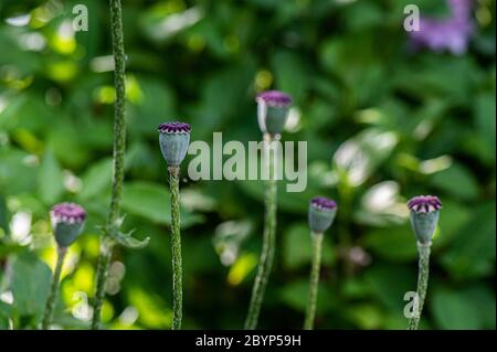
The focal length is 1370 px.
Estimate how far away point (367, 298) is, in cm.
112.3
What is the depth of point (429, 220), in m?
0.729
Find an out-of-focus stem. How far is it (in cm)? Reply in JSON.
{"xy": [314, 281], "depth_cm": 80.2}
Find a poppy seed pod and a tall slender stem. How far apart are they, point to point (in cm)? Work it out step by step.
Poppy seed pod: pixel (424, 216), depth ≈ 72.9 cm
Tall slender stem: pixel (267, 242), depth ≈ 80.1 cm
Offset across the image ≈ 8.4 cm
Depth offset = 80.1 − 72.9 = 7.2 cm
Straight-line distance = √(offset across the image² + depth offset²) = √(8.4² + 7.2²) = 11.1 cm
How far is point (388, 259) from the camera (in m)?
1.124
